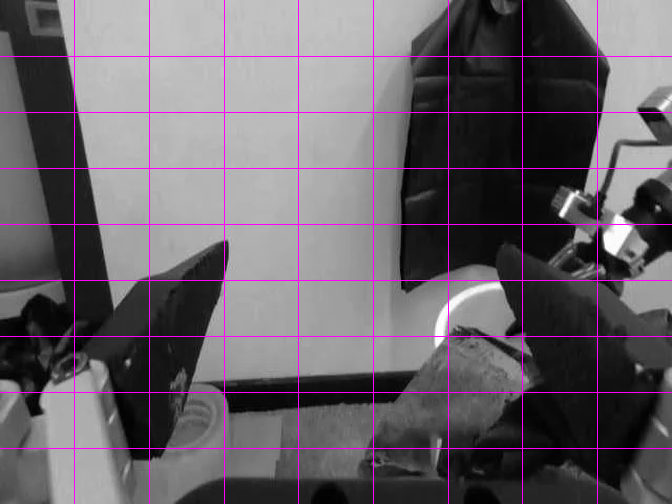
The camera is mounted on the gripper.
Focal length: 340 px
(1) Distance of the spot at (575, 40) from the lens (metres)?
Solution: 0.468
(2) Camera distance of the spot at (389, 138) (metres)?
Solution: 0.537
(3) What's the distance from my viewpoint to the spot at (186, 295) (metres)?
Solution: 0.096
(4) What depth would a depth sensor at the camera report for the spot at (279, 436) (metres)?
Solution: 0.529
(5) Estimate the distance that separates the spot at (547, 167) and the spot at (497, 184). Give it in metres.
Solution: 0.072
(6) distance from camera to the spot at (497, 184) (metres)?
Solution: 0.541
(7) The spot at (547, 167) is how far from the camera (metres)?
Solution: 0.516
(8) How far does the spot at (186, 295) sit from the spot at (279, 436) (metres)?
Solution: 0.480
